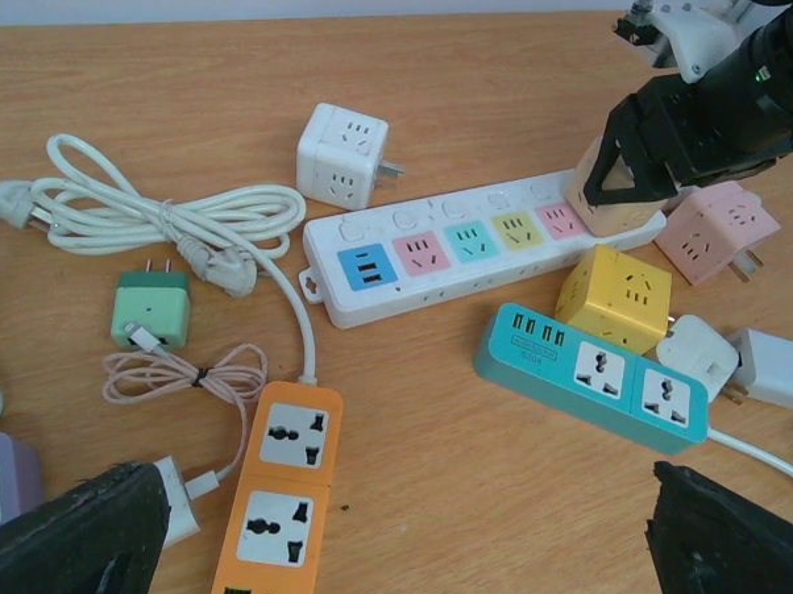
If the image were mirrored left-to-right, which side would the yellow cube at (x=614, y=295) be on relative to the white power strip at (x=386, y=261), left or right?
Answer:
left
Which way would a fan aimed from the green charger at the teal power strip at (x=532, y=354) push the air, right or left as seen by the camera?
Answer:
right
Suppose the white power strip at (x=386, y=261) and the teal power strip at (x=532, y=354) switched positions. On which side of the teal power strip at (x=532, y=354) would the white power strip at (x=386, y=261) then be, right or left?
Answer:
right
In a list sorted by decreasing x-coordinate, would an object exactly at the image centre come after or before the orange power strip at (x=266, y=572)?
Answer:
before
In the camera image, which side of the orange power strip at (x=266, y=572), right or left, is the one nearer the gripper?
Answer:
right
